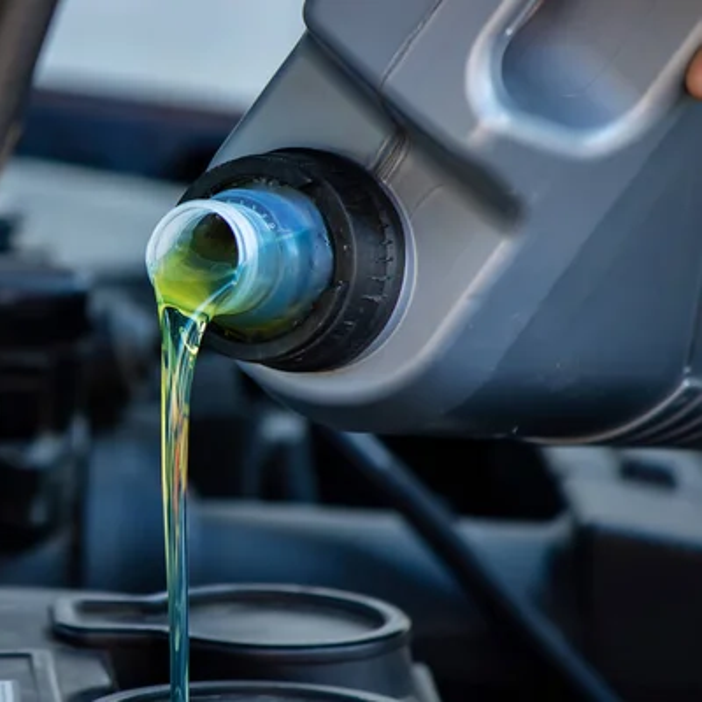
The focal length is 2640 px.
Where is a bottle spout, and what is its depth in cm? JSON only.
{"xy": [243, 258], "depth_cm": 69.6}
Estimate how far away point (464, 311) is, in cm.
72.5
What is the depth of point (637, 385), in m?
0.766
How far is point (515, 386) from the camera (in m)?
0.744
